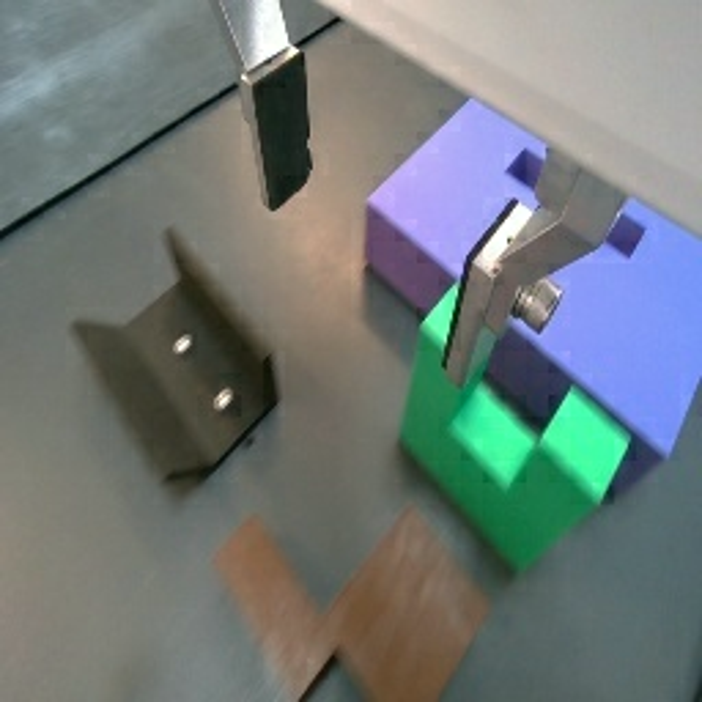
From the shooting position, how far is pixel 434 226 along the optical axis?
314 millimetres

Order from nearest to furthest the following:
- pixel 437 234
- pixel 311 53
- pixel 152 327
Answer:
1. pixel 437 234
2. pixel 152 327
3. pixel 311 53

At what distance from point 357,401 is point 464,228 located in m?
0.123

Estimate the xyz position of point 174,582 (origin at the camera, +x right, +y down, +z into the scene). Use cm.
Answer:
(-10.3, 10.6, 25.8)

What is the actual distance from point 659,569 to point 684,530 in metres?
0.030

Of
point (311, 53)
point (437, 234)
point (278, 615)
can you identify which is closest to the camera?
point (278, 615)

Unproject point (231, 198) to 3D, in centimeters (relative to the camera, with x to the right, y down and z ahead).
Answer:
(-10.5, -10.7, 40.2)

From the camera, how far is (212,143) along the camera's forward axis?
1.433 feet

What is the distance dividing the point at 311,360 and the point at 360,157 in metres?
0.188

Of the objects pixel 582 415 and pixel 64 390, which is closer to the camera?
pixel 582 415

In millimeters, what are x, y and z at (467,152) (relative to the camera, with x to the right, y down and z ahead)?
(103, -123, 352)

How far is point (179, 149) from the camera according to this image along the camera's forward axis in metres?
0.433

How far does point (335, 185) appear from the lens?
41.2cm

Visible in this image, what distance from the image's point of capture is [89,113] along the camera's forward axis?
0.407 m

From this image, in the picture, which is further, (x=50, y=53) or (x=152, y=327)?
(x=50, y=53)

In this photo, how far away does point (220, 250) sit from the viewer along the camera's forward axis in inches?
14.74

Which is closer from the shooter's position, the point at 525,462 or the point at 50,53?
the point at 525,462

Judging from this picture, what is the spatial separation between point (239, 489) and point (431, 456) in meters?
0.128

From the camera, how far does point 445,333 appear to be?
216 millimetres

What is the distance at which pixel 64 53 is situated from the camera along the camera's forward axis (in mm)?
396

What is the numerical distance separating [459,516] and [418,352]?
9.8cm

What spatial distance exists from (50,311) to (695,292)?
0.481 meters

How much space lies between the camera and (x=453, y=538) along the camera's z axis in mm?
272
